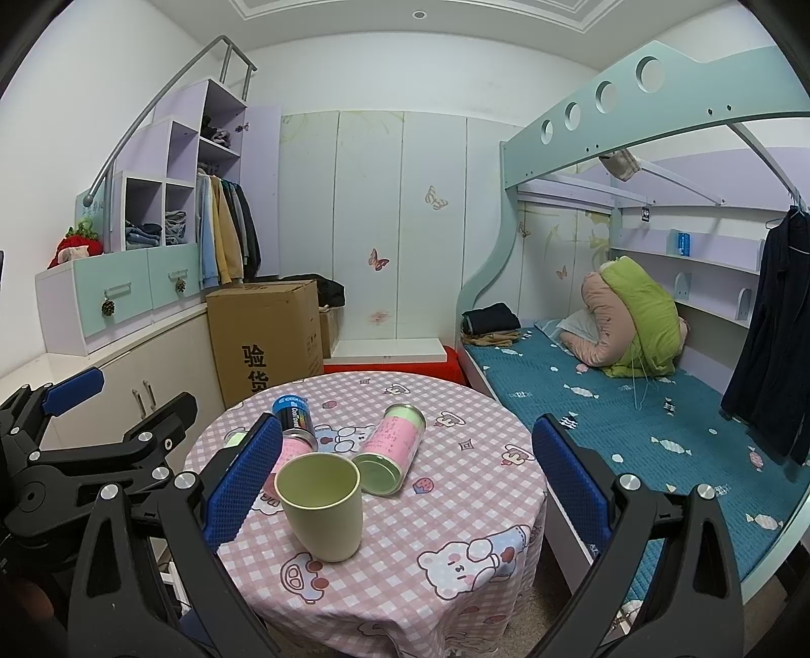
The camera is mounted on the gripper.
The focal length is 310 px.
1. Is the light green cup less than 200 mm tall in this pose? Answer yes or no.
yes
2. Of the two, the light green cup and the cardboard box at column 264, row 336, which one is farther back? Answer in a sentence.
Of the light green cup and the cardboard box at column 264, row 336, the more remote from the camera is the cardboard box.
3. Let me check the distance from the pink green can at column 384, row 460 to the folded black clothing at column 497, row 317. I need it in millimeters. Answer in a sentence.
The pink green can at column 384, row 460 and the folded black clothing at column 497, row 317 are 1484 mm apart.
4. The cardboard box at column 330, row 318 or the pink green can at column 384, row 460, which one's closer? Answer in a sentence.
Between the cardboard box at column 330, row 318 and the pink green can at column 384, row 460, the nearer to the camera turns out to be the pink green can.
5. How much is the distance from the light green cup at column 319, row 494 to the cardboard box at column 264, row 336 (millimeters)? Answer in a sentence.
The distance of the light green cup at column 319, row 494 from the cardboard box at column 264, row 336 is about 1021 mm.
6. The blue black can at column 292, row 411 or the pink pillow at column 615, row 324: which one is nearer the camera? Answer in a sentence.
Of the blue black can at column 292, row 411 and the pink pillow at column 615, row 324, the shallower in depth is the blue black can.
